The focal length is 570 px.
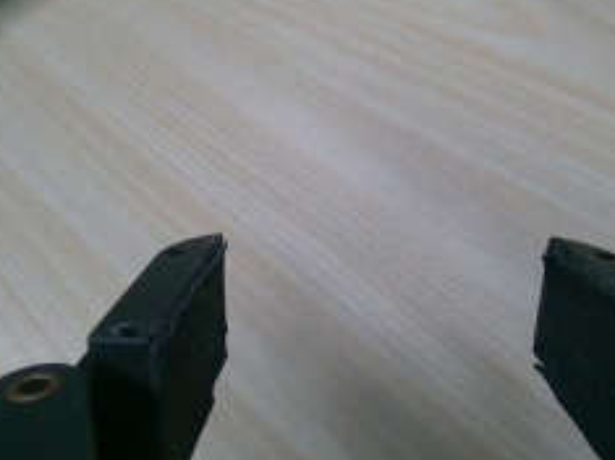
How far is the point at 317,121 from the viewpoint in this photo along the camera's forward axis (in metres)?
0.162

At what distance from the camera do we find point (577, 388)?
83 mm

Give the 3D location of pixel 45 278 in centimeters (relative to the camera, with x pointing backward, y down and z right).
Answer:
(-15.3, 1.3, -6.9)

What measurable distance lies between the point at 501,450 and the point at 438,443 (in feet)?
0.042

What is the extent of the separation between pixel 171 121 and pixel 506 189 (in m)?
0.098

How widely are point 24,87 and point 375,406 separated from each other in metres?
0.152

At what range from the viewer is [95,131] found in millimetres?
175

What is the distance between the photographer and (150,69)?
18.3 cm

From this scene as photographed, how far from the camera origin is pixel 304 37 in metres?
0.178

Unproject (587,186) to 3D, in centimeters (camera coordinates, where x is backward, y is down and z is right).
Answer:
(-13.9, -1.1, 7.0)

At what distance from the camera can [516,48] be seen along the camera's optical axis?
0.163 m

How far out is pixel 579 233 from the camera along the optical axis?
134 mm

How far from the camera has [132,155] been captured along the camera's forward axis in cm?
16.8

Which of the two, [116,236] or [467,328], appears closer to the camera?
[467,328]

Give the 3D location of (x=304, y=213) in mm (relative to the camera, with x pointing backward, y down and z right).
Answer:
(-149, -4, 0)

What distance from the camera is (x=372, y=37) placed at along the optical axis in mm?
173

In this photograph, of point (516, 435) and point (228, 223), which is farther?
point (228, 223)

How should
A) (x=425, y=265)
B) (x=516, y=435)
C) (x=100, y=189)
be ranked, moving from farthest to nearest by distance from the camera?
1. (x=100, y=189)
2. (x=425, y=265)
3. (x=516, y=435)

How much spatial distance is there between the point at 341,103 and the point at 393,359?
0.248 ft

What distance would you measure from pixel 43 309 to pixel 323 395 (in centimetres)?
7.7

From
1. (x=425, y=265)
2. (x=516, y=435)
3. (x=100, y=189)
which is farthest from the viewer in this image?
(x=100, y=189)

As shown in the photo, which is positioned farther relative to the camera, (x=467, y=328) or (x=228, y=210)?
(x=228, y=210)
